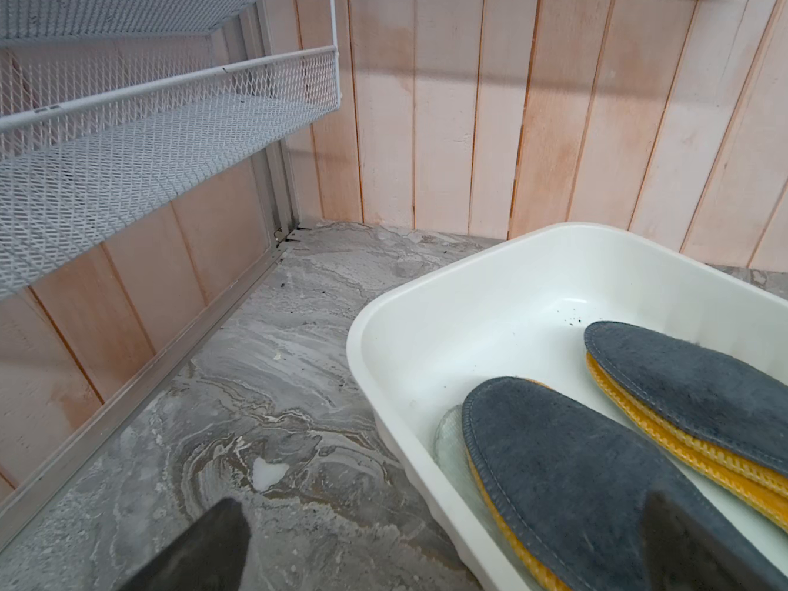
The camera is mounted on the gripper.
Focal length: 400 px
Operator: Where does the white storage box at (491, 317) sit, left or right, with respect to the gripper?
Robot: right
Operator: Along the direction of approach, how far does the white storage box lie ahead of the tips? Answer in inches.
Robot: roughly 7.2 inches
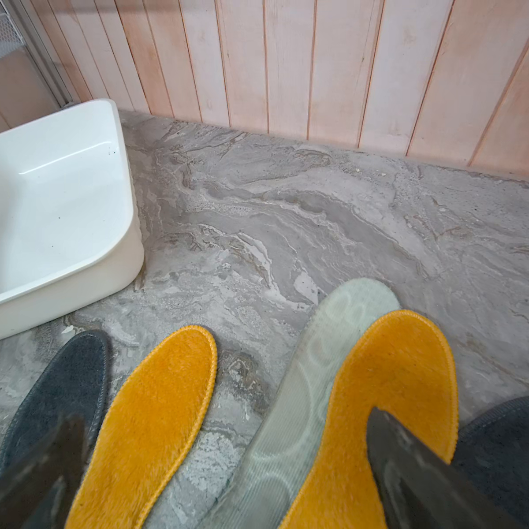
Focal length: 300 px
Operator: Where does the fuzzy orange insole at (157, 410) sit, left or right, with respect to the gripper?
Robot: left
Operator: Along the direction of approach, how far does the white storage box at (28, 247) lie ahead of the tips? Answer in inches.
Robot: roughly 11.9 inches
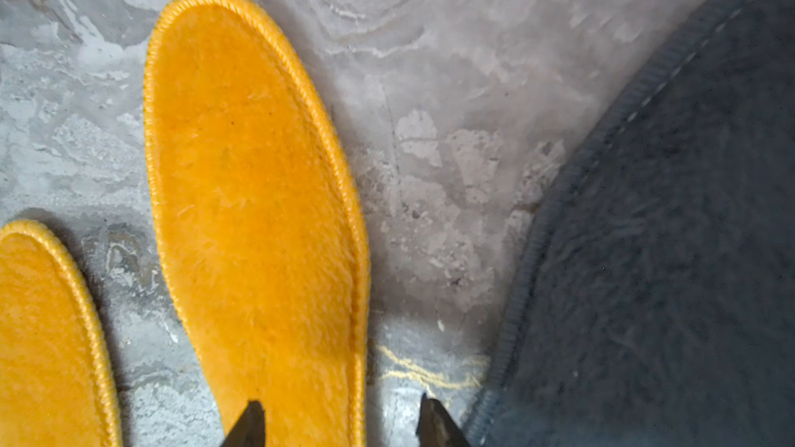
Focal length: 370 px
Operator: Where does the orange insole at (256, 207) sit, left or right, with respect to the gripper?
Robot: left
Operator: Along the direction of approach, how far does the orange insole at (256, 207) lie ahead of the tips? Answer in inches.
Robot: roughly 1.8 inches
